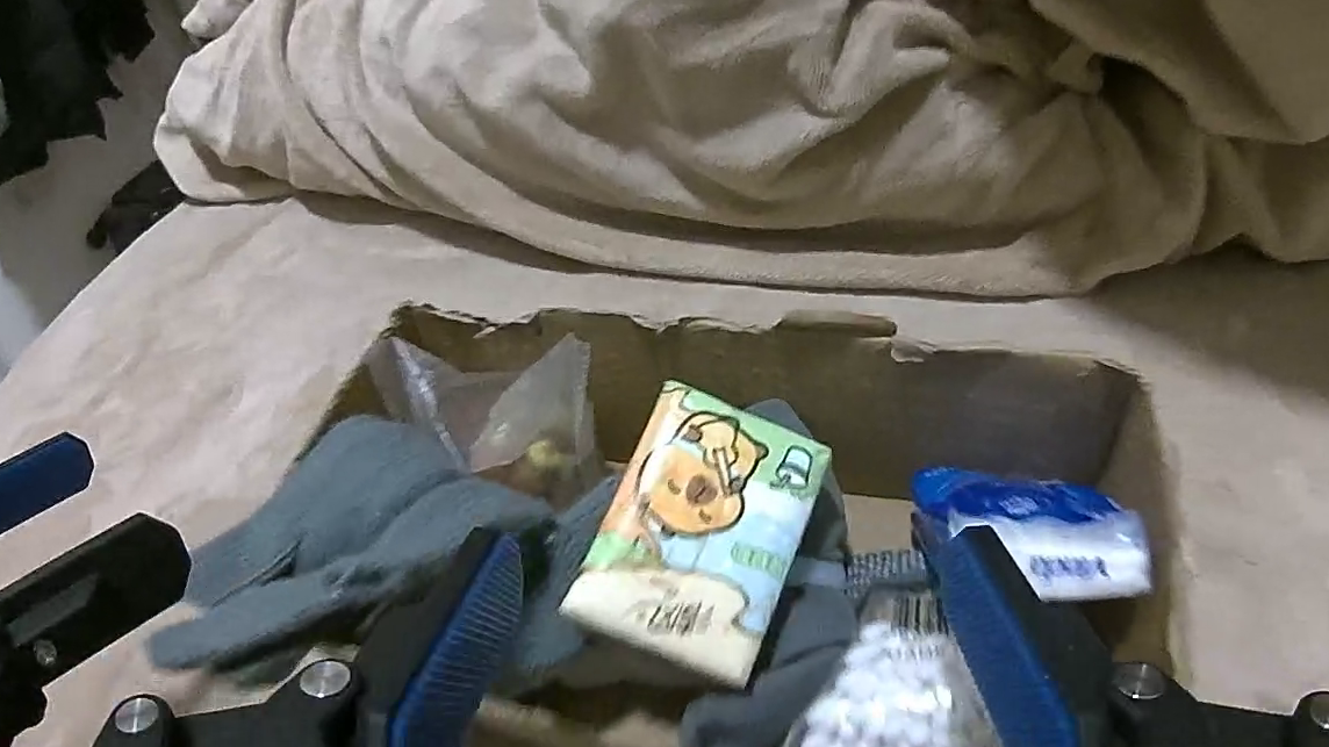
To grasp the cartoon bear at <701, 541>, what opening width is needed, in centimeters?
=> About 4.5cm.
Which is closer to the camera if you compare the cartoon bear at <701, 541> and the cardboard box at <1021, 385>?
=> The cartoon bear.
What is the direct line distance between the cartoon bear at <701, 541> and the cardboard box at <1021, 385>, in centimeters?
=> About 10.4cm.
